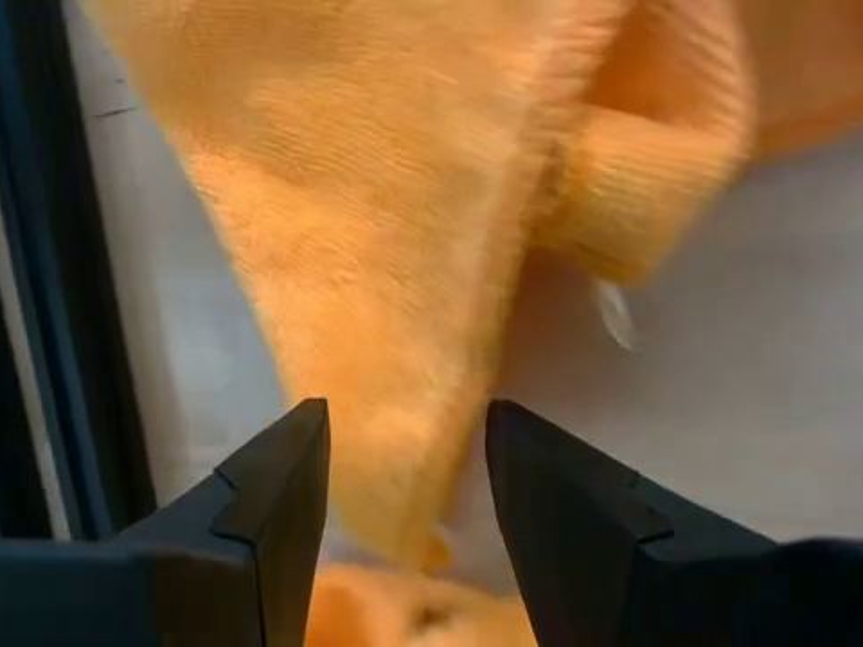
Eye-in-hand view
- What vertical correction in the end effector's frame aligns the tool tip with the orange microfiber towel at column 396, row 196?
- up: 41 mm
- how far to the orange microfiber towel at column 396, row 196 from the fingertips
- about 44 mm
